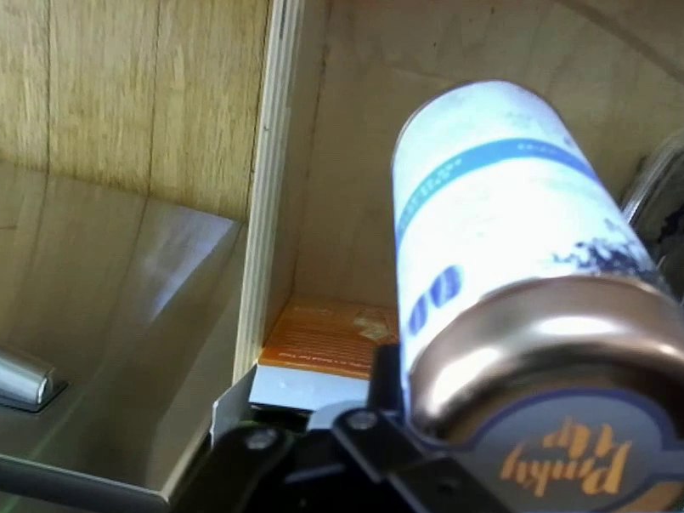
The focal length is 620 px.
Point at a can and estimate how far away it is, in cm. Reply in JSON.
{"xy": [568, 394], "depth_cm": 11.5}
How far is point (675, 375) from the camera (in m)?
0.115
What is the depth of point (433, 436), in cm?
12.1
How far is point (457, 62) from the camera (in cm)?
33.6
